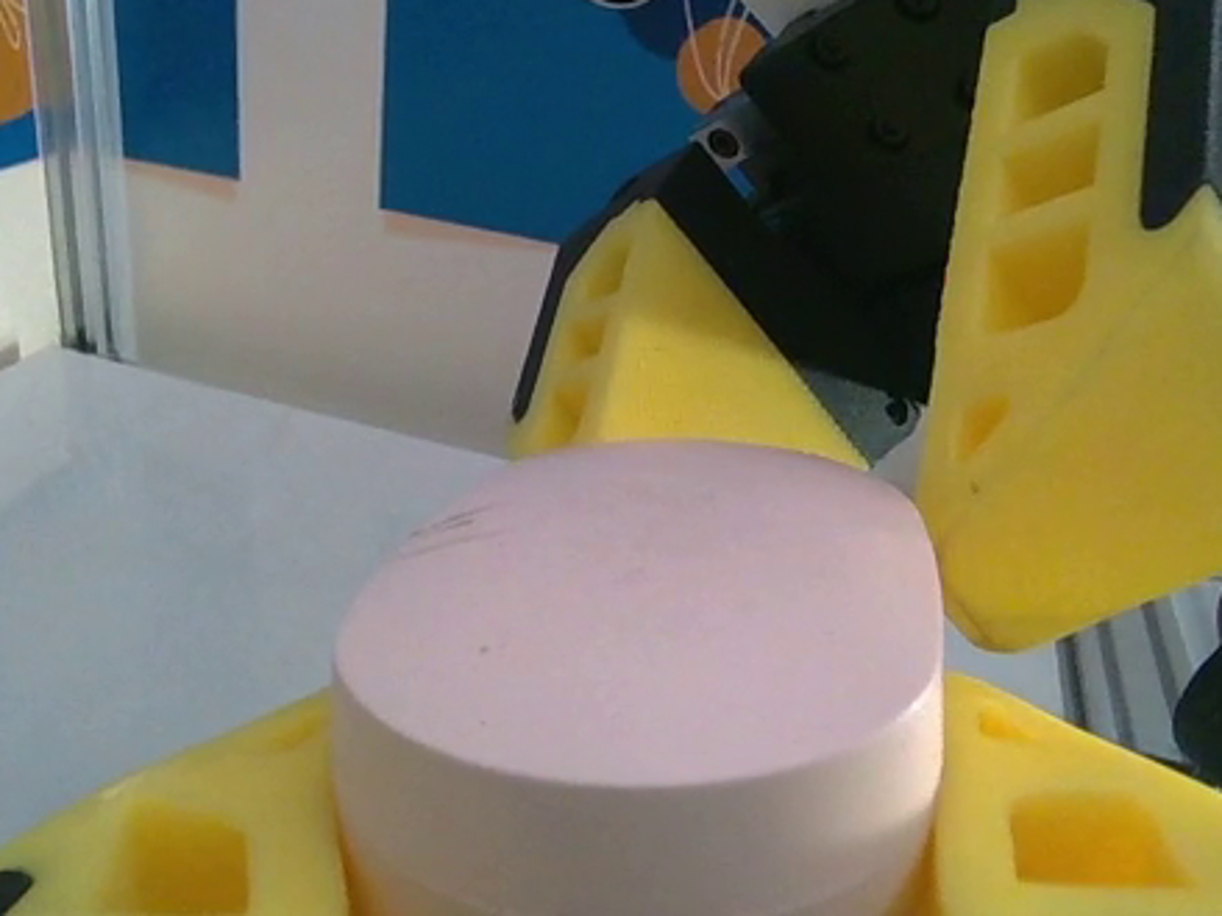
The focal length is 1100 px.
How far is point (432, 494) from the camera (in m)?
0.68
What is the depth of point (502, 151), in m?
0.73
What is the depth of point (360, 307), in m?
0.81
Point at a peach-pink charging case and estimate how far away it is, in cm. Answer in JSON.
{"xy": [636, 697], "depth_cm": 6.1}
